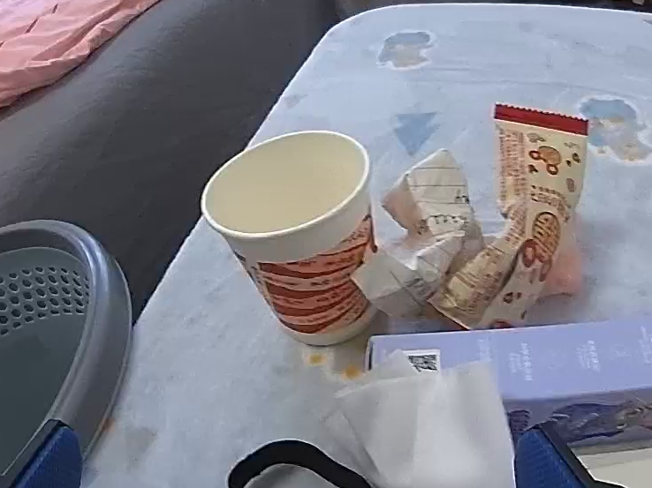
The crinkled snack wrapper near (492,291) sits 20.9 centimeters from the camera.
In reality, the red-and-white paper cup near (291,204) is 5.9 centimeters wide.
Measured along its longest side, the red-and-white paper cup near (291,204) is about 9.4 centimeters.
In camera coordinates, the red-and-white paper cup near (291,204) has a depth of 24.9 centimeters.
